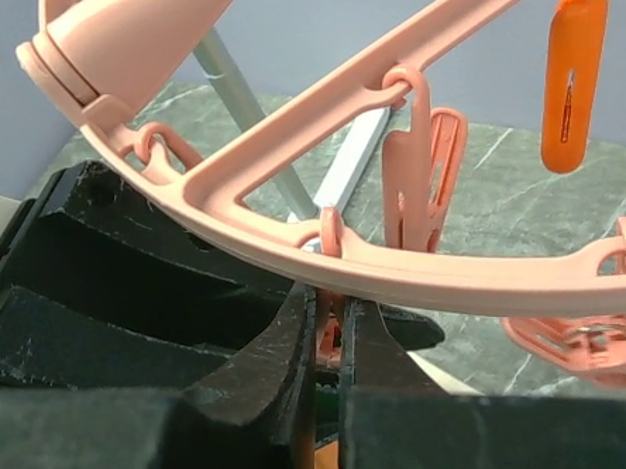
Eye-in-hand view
Input: In this photo, does the point at (226, 249) lie less than 100 mm from the point the shot was taken from? Return JSON.
Output: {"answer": false}
Input: Tell me the distance from the viewpoint to the point at (96, 321). Report lengths in millimetres. Return JSON.
Output: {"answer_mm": 150}
Input: Depth-wise, how much farther is the point at (199, 330) than the point at (268, 400) in millimetres? Return JSON.
Output: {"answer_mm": 113}
Input: The point at (229, 172) is how far from the camera in millimetres? Return JSON.
Output: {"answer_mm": 138}
Input: closest to cam between the point at (107, 362) and the point at (468, 358)? Return JSON.
Output: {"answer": "point at (107, 362)"}
Input: Using depth, how far is the point at (107, 362) from the point at (468, 358) in millimetres? Return JSON.
Output: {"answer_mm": 399}
